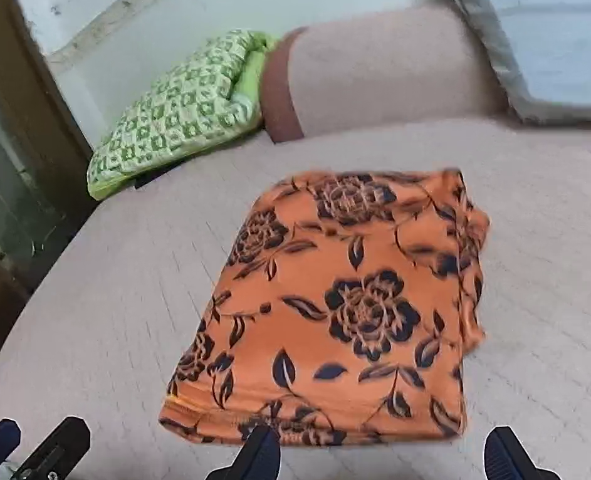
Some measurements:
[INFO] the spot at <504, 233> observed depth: 366 millimeters
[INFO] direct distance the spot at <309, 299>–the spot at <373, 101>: 541 millimeters
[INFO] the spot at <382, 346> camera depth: 261 millimeters
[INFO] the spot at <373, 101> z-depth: 725 millimeters
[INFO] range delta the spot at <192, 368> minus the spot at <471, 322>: 54 millimeters
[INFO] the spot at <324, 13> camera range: 917 millimeters
